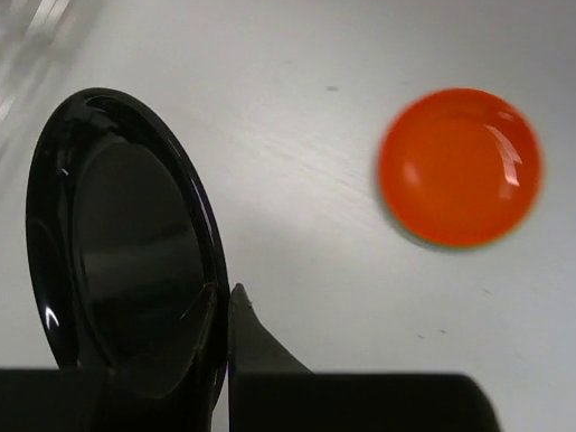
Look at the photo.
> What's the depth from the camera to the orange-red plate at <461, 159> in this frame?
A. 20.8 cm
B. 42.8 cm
B
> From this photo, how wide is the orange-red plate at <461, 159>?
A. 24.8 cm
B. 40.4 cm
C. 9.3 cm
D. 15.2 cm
D
